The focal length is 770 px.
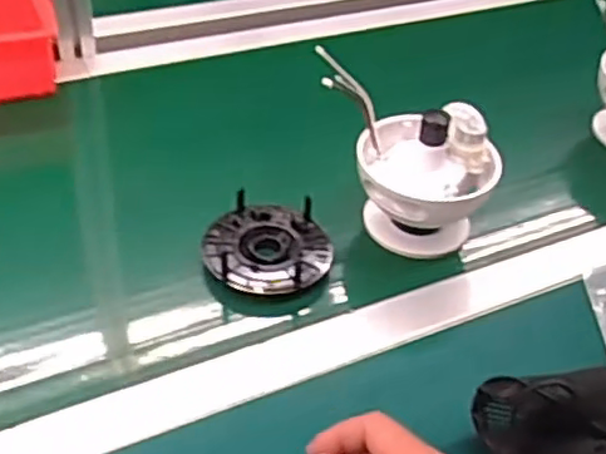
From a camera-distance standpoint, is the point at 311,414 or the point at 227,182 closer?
the point at 311,414

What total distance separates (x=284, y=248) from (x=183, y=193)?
49.7 cm

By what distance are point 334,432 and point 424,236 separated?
0.245 meters

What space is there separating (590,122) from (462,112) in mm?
218

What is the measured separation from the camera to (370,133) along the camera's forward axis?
637mm

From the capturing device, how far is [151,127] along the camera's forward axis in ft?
3.418

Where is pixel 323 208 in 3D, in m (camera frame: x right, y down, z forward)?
(0.027, -0.025, 1.051)

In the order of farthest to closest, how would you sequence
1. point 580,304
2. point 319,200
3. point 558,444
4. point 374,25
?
point 319,200 > point 374,25 > point 580,304 > point 558,444

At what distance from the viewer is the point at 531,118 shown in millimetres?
792

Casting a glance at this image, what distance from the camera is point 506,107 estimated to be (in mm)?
811

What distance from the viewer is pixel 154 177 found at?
1072mm

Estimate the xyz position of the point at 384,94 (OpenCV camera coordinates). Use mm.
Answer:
(97, -158, 915)

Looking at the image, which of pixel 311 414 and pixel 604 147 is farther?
pixel 604 147

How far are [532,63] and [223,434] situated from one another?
510mm

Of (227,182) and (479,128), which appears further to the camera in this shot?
(227,182)

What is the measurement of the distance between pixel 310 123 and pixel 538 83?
1.102 ft

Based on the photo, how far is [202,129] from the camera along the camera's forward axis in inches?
41.26

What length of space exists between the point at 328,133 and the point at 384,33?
0.550ft

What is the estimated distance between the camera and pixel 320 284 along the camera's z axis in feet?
1.971

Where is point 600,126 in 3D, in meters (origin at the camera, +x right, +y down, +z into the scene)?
(0.299, -0.102, 0.763)

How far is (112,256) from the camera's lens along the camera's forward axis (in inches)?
40.52

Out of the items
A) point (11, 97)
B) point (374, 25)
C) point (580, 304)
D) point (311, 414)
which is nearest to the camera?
point (311, 414)

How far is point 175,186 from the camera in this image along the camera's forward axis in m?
1.079
